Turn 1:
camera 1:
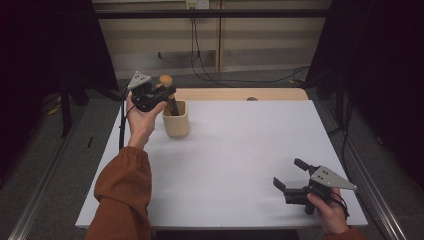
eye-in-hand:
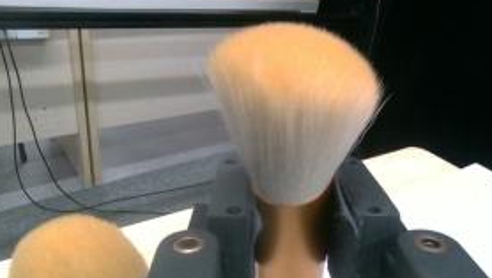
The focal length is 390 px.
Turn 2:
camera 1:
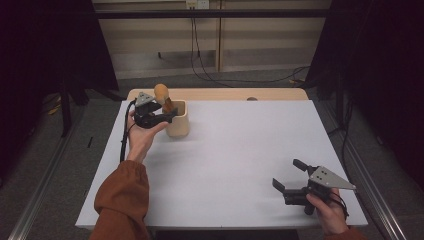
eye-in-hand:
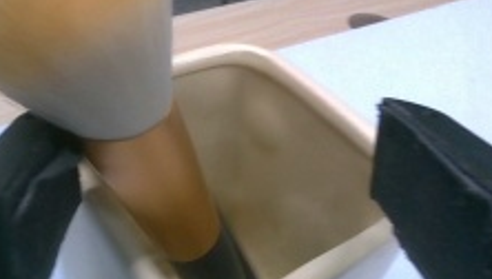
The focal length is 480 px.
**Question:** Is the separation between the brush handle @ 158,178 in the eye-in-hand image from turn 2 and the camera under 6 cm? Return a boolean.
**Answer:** false

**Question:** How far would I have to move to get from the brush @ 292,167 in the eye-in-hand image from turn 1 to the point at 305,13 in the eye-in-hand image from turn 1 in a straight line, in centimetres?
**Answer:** In the real scene, the brush @ 292,167 in the eye-in-hand image from turn 1 and the point at 305,13 in the eye-in-hand image from turn 1 are separated by 129 cm, point to point.

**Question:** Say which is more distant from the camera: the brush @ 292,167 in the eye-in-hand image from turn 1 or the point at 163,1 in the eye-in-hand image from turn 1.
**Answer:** Given the brush @ 292,167 in the eye-in-hand image from turn 1 and the point at 163,1 in the eye-in-hand image from turn 1, the farther one from the lens is the point at 163,1 in the eye-in-hand image from turn 1.

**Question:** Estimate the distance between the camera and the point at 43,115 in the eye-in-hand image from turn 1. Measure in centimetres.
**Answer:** The point at 43,115 in the eye-in-hand image from turn 1 is at a depth of 127 cm.

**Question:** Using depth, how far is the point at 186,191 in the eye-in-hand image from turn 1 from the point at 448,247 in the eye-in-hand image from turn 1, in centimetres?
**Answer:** The distance from the point at 186,191 in the eye-in-hand image from turn 1 to the point at 448,247 in the eye-in-hand image from turn 1 is 155 cm.

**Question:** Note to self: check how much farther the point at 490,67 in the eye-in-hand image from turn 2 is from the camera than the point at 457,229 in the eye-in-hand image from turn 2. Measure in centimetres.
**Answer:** How much farther the point at 490,67 in the eye-in-hand image from turn 2 is than the point at 457,229 in the eye-in-hand image from turn 2 from the camera: 32 cm.

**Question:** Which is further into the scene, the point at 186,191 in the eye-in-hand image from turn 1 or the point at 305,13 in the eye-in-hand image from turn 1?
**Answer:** Of the point at 186,191 in the eye-in-hand image from turn 1 and the point at 305,13 in the eye-in-hand image from turn 1, the one farther from the camera is the point at 186,191 in the eye-in-hand image from turn 1.

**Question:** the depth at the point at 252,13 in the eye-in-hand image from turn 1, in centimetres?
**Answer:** From where the picture was taken, the point at 252,13 in the eye-in-hand image from turn 1 is about 114 cm away.

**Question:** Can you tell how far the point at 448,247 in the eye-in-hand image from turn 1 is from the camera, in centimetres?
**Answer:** The camera is separated from the point at 448,247 in the eye-in-hand image from turn 1 by 7 cm.

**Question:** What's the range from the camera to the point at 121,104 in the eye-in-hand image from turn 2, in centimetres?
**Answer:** The point at 121,104 in the eye-in-hand image from turn 2 sits 7 cm from the camera.

